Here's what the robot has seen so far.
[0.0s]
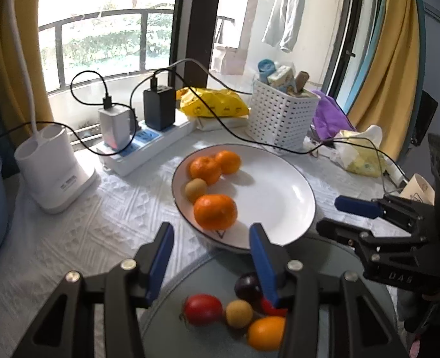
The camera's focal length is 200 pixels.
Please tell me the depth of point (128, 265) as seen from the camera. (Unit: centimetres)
7.3 centimetres

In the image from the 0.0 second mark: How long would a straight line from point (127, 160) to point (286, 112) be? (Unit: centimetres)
25.0 centimetres

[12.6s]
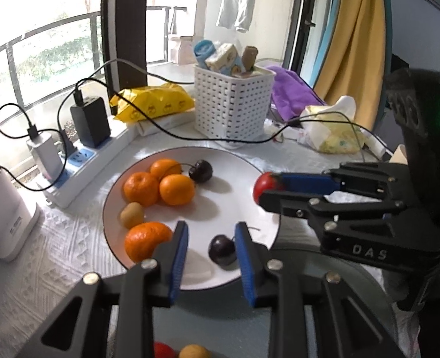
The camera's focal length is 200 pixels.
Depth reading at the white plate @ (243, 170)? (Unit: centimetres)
23.5 centimetres

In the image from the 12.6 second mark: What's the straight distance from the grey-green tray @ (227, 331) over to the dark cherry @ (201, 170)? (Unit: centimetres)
16.9 centimetres

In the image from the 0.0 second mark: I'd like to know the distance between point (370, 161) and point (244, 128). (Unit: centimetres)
29.3 centimetres

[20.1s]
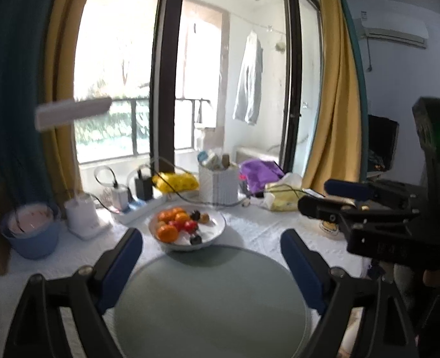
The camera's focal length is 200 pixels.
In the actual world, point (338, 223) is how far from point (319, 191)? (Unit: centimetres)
115.3 centimetres

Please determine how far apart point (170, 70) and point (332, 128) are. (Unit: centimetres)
97.5 centimetres

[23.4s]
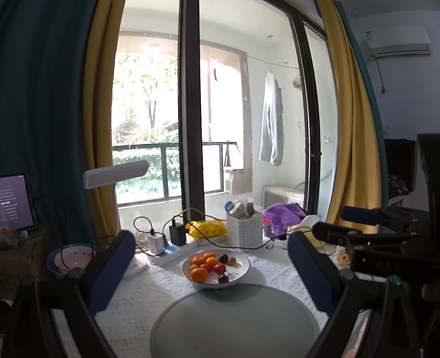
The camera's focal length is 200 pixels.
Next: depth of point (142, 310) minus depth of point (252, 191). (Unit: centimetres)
-227.8 centimetres

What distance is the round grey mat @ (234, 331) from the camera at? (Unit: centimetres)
28.5 centimetres

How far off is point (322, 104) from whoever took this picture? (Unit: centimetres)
151.2 centimetres

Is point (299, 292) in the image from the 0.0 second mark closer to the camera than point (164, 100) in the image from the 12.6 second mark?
yep

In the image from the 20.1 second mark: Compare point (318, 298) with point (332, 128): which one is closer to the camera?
point (318, 298)

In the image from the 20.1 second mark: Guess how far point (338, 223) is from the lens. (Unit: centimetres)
12.8 centimetres

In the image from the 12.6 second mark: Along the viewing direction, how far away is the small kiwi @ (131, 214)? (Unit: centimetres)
17.1 centimetres

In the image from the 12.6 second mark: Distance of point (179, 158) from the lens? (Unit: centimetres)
24.6 centimetres

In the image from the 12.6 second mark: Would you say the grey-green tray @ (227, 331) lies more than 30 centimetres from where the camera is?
nope

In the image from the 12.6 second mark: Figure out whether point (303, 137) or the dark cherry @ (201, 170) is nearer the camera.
the dark cherry @ (201, 170)

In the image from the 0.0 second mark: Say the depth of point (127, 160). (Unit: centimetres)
24.6 centimetres

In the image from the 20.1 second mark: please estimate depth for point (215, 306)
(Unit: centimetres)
26.0 centimetres

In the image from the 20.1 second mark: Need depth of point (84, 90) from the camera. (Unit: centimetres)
49.7 centimetres

